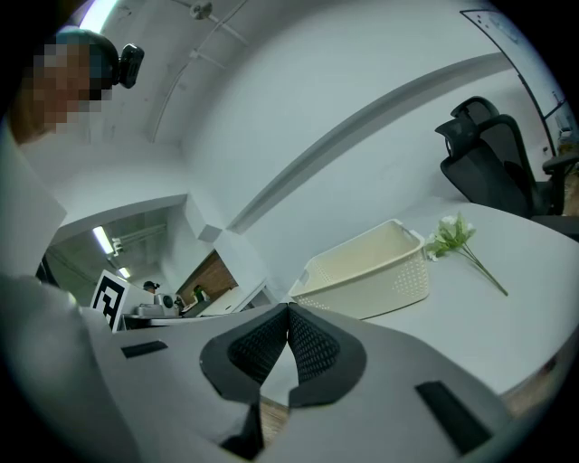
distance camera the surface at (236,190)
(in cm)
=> 135.0cm
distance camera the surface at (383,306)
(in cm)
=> 26.3cm
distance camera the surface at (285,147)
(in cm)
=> 100.6cm
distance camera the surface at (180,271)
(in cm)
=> 309.5cm
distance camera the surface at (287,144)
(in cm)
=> 99.1cm
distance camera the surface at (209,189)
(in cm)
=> 153.2cm
